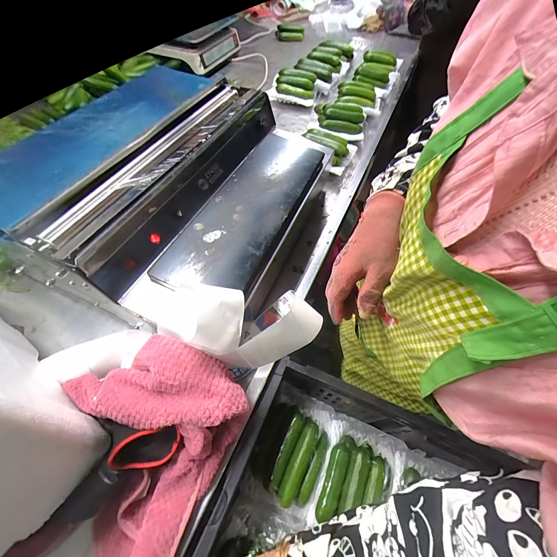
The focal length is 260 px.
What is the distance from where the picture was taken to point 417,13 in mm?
929

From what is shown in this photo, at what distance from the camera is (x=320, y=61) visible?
929mm

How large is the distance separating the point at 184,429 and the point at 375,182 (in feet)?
1.266

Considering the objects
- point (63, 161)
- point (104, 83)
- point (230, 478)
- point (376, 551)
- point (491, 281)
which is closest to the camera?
point (491, 281)

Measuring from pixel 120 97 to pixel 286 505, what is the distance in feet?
2.547

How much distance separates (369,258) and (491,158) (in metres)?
0.145

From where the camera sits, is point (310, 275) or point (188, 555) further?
point (310, 275)

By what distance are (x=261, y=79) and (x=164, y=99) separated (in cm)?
53.7

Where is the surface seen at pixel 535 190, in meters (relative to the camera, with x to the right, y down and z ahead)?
(0.162, -0.056, 0.165)

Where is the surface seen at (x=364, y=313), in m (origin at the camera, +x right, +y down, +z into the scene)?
(0.105, 0.042, 0.319)

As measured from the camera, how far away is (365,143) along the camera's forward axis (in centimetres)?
74.9

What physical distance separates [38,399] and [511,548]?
20.00 inches

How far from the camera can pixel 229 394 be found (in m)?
0.291

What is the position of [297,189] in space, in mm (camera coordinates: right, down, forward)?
(33, -156, 461)

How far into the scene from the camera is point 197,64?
3.394ft

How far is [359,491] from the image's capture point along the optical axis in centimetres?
38.6

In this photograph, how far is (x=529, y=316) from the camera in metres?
0.159

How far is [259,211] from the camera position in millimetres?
424

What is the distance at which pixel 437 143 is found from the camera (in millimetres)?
240

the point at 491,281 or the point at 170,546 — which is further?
the point at 170,546

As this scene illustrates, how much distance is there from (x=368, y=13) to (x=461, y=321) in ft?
6.021

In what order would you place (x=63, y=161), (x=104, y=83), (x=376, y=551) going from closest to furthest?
1. (x=376, y=551)
2. (x=63, y=161)
3. (x=104, y=83)
